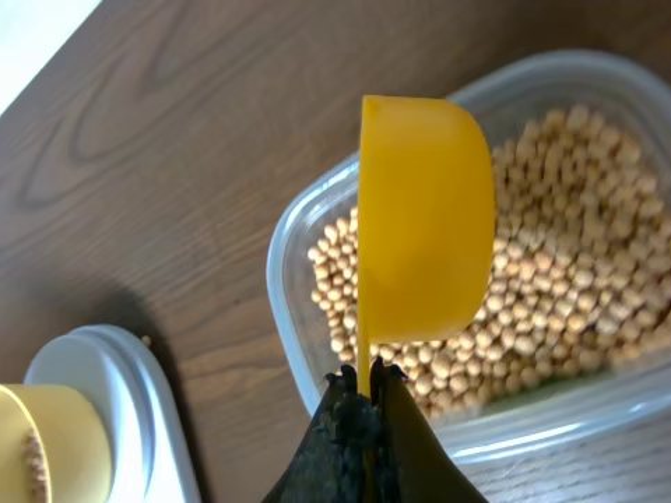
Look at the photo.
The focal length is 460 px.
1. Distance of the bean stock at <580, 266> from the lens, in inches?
~6.3 inches
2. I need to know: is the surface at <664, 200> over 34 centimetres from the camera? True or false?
false
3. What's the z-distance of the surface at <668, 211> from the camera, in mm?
~143 millimetres
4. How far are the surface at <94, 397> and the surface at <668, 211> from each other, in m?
~0.335 metres
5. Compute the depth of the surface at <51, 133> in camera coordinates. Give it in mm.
~424 millimetres
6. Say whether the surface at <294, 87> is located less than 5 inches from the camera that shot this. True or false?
false
